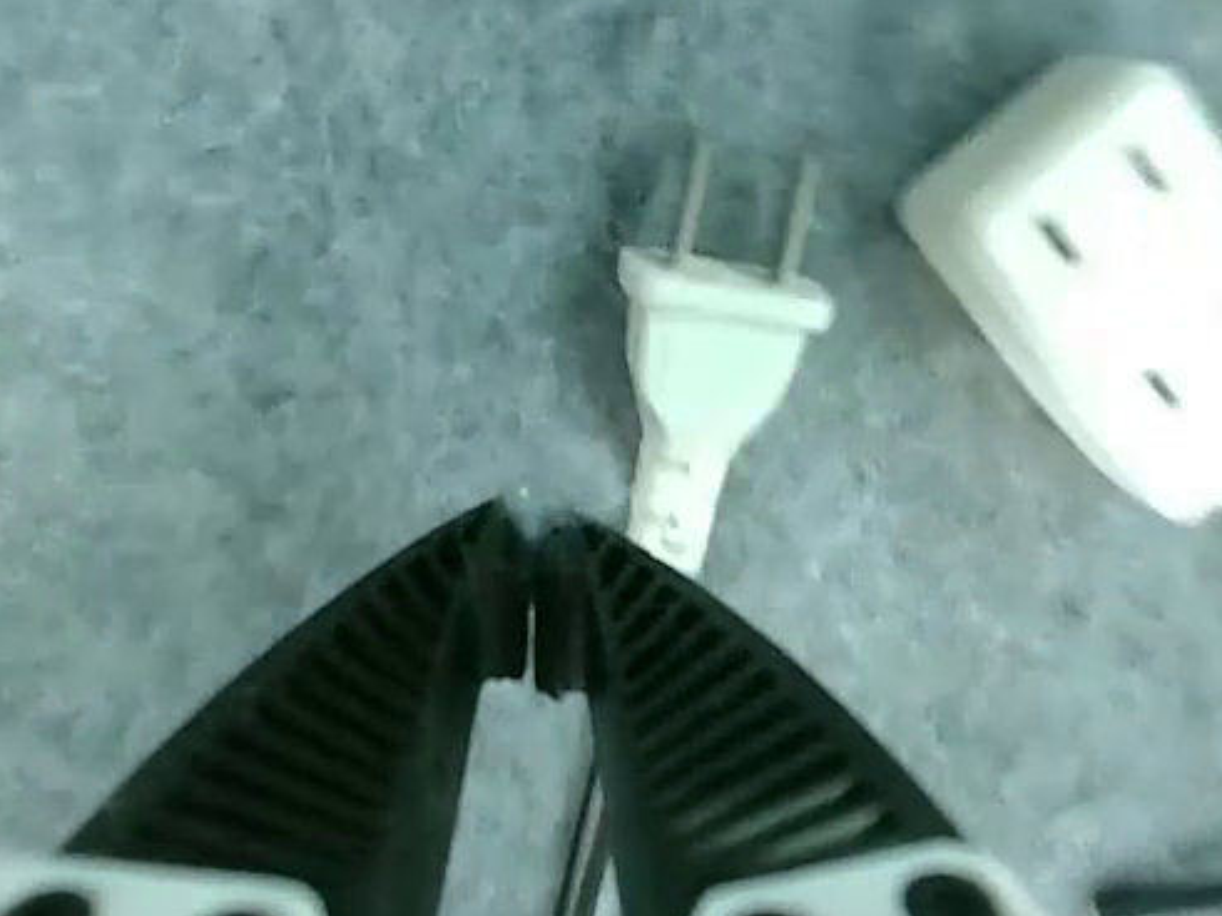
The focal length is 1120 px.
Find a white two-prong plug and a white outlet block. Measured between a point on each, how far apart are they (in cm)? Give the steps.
White two-prong plug: at (715, 342), depth ≈ 13.6 cm
White outlet block: at (1126, 292), depth ≈ 12.6 cm
Offset across the image ≈ 4.5 cm
Depth offset = 13.6 - 12.6 = 1.0 cm
Straight-line distance = sqrt(offset across the image^2 + depth offset^2) = sqrt(4.5^2 + 1.0^2) = 4.6 cm
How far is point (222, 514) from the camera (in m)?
0.139
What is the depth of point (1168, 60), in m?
0.141
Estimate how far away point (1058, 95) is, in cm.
13.4
